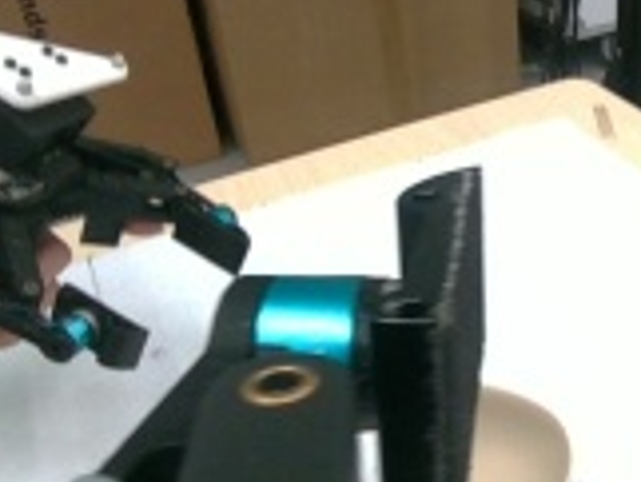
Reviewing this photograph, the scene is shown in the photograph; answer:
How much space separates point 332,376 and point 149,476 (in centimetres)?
1.6

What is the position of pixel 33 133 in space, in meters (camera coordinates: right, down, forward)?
(-0.118, -0.047, 0.405)

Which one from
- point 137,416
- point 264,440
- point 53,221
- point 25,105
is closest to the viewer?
point 264,440

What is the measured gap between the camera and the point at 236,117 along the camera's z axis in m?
2.104

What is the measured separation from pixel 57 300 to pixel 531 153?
41.0 cm

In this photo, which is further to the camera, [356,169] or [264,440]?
[356,169]

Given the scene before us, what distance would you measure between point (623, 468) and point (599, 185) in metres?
0.272

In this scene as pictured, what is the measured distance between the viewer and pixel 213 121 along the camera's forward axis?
218.1 centimetres

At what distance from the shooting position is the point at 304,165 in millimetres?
755

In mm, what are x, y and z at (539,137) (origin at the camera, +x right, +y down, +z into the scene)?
(182, -86, 703)

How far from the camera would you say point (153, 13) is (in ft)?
6.626

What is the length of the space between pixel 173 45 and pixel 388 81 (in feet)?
1.644

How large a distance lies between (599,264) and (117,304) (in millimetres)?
314

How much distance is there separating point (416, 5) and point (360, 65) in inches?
7.82

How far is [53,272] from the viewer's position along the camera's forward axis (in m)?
0.428

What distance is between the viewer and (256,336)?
0.080 metres

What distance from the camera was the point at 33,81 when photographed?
1.328ft

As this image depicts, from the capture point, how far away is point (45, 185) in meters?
0.433

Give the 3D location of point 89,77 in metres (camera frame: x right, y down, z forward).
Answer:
(-0.100, -0.074, 0.421)

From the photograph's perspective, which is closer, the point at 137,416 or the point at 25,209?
the point at 25,209

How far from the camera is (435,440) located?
72 millimetres

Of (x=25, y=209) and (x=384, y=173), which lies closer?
(x=25, y=209)

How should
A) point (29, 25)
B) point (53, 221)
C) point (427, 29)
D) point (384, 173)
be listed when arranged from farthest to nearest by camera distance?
1. point (427, 29)
2. point (29, 25)
3. point (384, 173)
4. point (53, 221)
